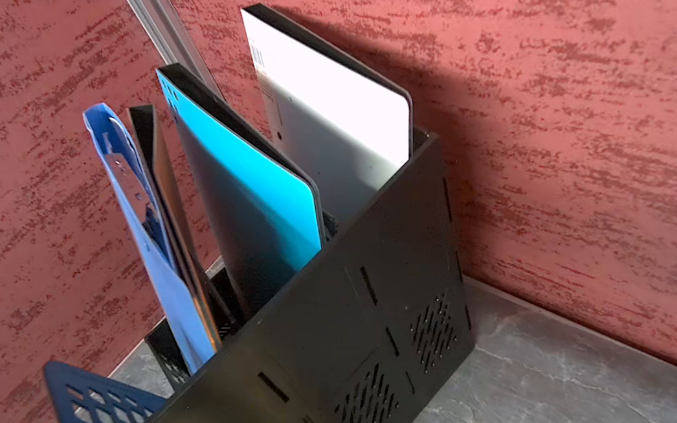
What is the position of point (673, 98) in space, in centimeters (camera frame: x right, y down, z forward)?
(19.8, -6.2, 24.8)

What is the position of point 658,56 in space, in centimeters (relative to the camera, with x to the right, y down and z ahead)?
(18.1, -8.1, 23.9)

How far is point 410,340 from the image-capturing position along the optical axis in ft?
1.157

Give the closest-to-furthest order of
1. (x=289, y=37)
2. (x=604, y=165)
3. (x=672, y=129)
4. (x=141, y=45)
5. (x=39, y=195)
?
1. (x=672, y=129)
2. (x=604, y=165)
3. (x=289, y=37)
4. (x=39, y=195)
5. (x=141, y=45)

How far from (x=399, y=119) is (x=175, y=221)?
0.141m

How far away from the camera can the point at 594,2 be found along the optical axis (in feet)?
0.804

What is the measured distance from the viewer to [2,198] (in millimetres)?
518

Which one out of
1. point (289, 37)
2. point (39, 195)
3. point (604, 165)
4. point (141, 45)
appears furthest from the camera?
point (141, 45)

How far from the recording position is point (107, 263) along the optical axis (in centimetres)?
62.1

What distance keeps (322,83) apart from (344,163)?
5.8 centimetres

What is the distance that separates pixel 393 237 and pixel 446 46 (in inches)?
5.91

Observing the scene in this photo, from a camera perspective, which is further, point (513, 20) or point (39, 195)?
point (39, 195)

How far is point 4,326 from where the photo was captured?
1.800 ft

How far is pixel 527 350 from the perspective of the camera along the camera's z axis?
43.3 cm

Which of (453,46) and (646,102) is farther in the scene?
(453,46)

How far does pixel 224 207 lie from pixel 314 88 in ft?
0.405

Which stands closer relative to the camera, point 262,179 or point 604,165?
point 262,179

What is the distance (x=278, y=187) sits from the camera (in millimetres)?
261

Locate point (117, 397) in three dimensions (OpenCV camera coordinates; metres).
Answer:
(-0.150, 0.119, 0.301)

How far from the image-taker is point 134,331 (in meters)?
0.677

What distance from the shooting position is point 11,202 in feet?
1.721

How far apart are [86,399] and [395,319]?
0.203 m

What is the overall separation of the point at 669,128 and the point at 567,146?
0.067 m
